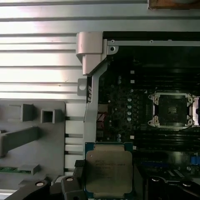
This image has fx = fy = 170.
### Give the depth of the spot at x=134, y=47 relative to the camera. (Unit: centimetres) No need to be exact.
Approx. 22 centimetres.

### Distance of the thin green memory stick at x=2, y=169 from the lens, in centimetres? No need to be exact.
Approx. 36 centimetres.

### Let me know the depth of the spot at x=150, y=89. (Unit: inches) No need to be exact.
Approx. 14 inches.

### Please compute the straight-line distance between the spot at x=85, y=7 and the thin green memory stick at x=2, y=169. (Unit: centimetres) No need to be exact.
Approx. 42 centimetres.

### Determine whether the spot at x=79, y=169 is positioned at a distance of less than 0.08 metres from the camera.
No.

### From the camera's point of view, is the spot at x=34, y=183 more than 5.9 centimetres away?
Yes.

